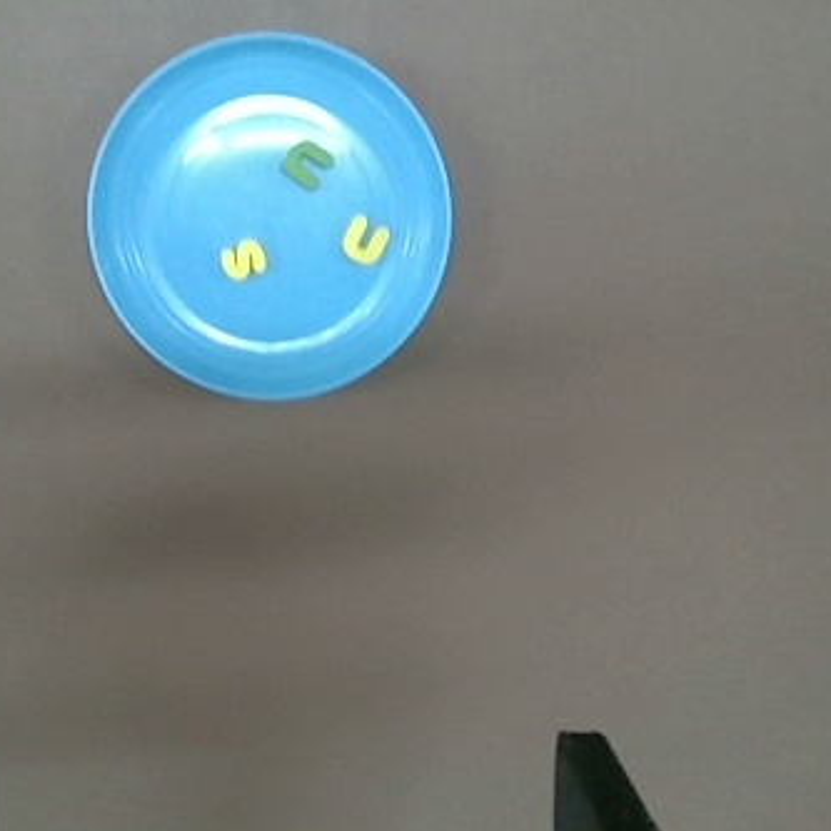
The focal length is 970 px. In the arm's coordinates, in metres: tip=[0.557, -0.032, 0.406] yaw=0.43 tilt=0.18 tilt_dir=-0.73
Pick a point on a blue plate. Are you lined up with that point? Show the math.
Blue plate: pixel (268, 190)
Where the gripper would land: (264, 320)
Gap right in the picture ≈ 0.005 m
Gap up in the picture ≈ 0.073 m
Picture right, in the arm's axes = (cos(yaw), sin(yaw)) = (cos(0.43), sin(0.43)) = (0.909, 0.417)
Picture up, in the arm's axes = (-sin(yaw), cos(yaw)) = (-0.417, 0.909)
Move = gap right × picture right + gap up × picture up = 0.005 × (0.909, 0.417) + 0.073 × (-0.417, 0.909) = (-0.026, 0.068) m
Goal = tip + move = (0.557, -0.032) + (-0.026, 0.068) = (0.531, 0.036) m
Distance to move = √((-0.026)² + 0.068²) = 0.073 m
Lined up (within 0.02 m)? 0.073 ≥ 0.02, so no
